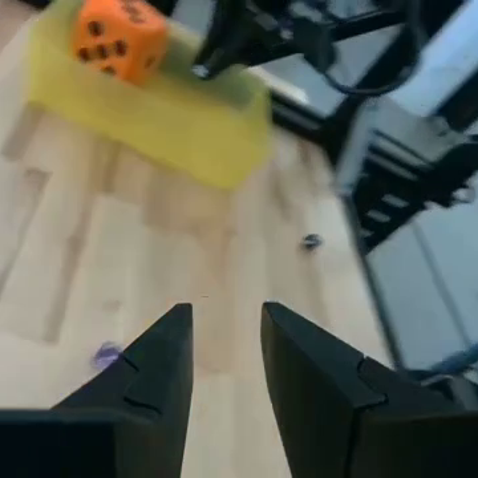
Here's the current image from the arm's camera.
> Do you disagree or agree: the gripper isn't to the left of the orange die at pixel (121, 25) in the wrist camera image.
agree
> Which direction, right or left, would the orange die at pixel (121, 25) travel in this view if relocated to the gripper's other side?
right
